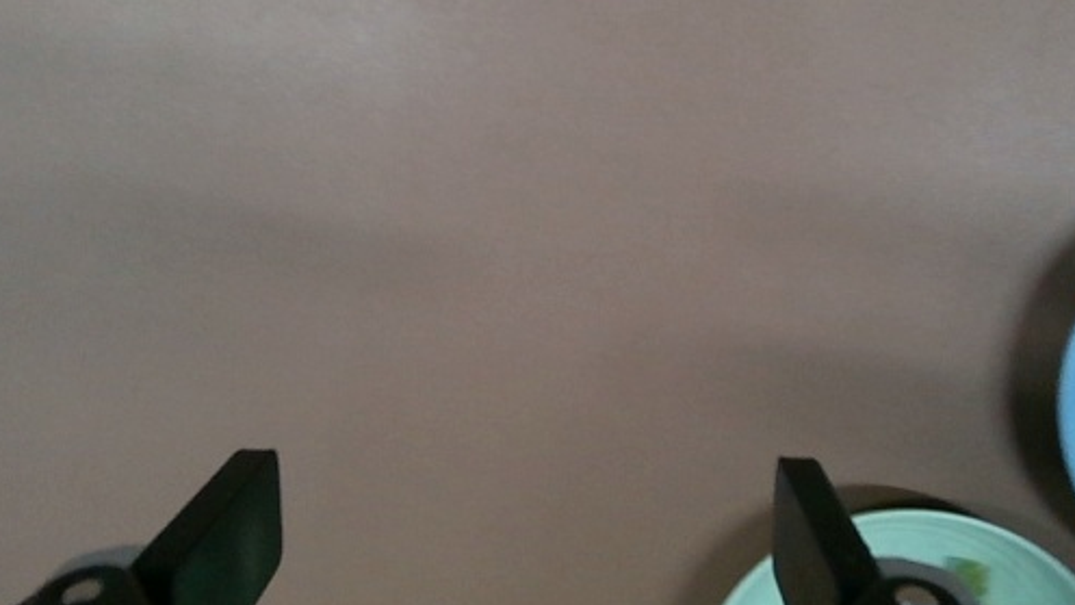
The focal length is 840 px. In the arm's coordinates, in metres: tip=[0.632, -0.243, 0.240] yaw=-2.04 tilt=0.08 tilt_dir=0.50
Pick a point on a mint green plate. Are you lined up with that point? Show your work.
Mint green plate: pixel (1019, 584)
Spot straight below the gripper: (592, 285)
Gap right in the picture ~ 0.201 m
Gap up in the picture ~ -0.142 m
Picture right, in the arm's axes = (cos(yaw), sin(yaw)) = (cos(-2.04), sin(-2.04)) = (-0.452, -0.892)
Picture up, in the arm's axes = (-sin(yaw), cos(yaw)) = (0.892, -0.452)
Move = gap right * picture right + gap up * picture up = 0.201 * (-0.452, -0.892) + (-0.142) * (0.892, -0.452) = (-0.218, -0.115) m
Target = tip + move = (0.632, -0.243) + (-0.218, -0.115) = (0.414, -0.358) m
Distance to move = sqrt((-0.218)**2 + (-0.115)**2) = 0.246 m
Lined up (within 0.02 m)? 0.246 >= 0.02, so no
